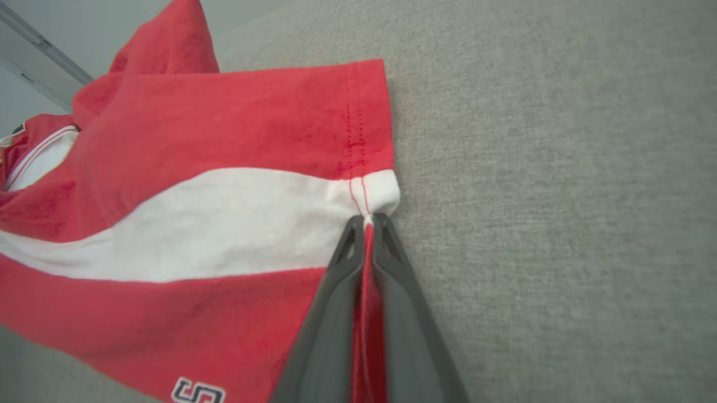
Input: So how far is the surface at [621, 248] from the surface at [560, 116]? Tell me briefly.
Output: It's about 5.0 cm.
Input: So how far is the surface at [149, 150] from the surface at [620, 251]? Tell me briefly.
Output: It's about 18.1 cm.
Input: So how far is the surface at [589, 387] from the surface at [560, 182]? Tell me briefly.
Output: It's about 5.7 cm.
